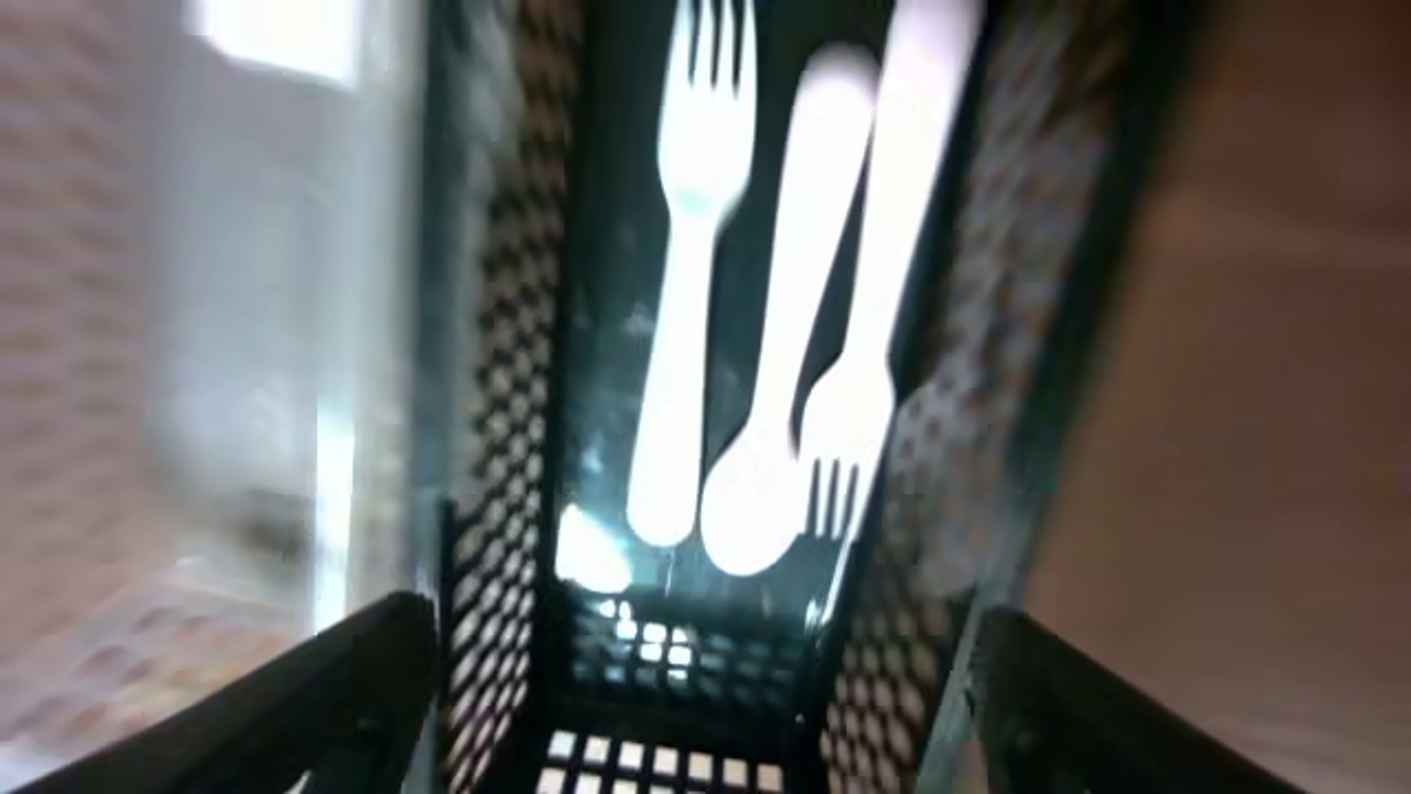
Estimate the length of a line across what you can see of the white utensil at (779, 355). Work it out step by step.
Actual size ≈ 15.9 cm
Edge pixels: (742, 573), (832, 47)
Size in the image = sqrt((832 - 742)^2 + (573 - 47)^2) = 534 px
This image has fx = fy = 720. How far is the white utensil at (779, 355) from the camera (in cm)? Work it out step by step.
Depth = focal length * actual size / size in the image = 720 * 15.9 / 534 = 21.4 cm
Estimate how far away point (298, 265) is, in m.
0.22
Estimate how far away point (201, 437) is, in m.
0.24
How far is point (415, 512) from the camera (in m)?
0.16
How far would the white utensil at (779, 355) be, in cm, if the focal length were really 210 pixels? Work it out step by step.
Depth = focal length * actual size / size in the image = 210 * 15.9 / 534 = 6.3 cm
